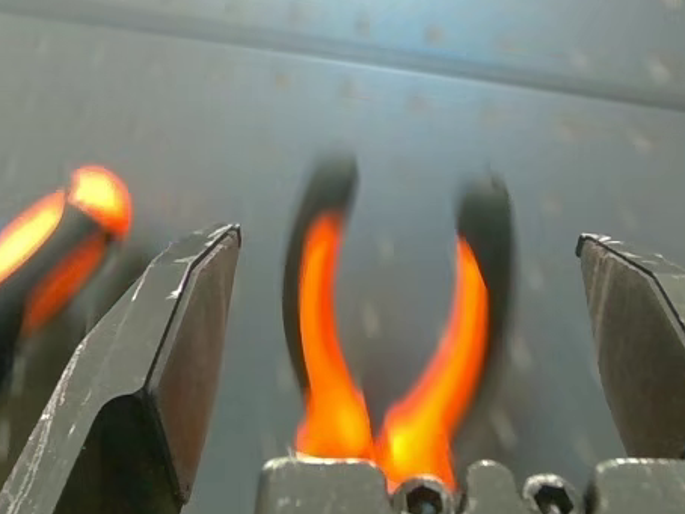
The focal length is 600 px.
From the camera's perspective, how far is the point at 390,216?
0.658ft

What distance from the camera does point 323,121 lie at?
20.9 centimetres

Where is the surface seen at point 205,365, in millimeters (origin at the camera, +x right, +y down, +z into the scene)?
(-24, 19, 108)

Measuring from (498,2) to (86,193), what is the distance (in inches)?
5.89

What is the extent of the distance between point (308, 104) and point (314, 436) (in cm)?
11.2

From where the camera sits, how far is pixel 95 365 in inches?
3.36

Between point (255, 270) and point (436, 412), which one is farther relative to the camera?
point (255, 270)

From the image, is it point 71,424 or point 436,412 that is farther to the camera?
point 436,412

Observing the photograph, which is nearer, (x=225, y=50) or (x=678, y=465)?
(x=678, y=465)

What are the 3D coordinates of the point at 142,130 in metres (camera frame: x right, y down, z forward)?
(-0.074, -0.047, 0.223)

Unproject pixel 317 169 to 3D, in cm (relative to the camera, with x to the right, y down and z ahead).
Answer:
(-0.9, -3.1, 20.8)

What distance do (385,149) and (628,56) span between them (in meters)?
0.09

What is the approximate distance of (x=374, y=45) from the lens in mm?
208

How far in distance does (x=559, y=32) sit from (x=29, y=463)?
192mm

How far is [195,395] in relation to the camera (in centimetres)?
10.1

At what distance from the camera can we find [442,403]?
0.513 feet

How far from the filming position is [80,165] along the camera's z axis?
228mm

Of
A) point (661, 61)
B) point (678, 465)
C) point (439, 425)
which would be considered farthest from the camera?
point (661, 61)

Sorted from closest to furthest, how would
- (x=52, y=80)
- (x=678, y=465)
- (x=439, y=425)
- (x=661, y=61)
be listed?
(x=678, y=465) < (x=439, y=425) < (x=661, y=61) < (x=52, y=80)

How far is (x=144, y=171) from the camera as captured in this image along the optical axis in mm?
222

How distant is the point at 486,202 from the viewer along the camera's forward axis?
7.61 inches

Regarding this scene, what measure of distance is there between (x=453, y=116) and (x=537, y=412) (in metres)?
0.10

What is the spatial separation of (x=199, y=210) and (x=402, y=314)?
8.1 centimetres
